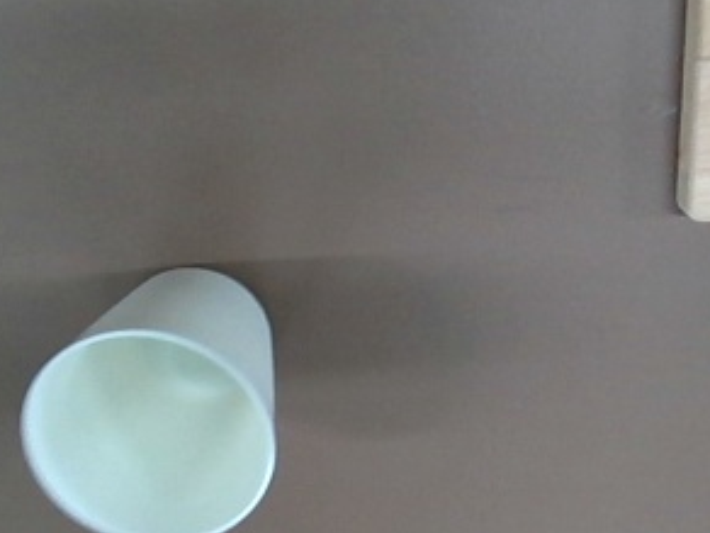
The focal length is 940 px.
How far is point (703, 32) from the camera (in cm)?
29.7
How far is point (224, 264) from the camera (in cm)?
34.6
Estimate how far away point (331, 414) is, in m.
0.37
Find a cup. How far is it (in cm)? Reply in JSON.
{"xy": [147, 424], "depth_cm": 33.6}
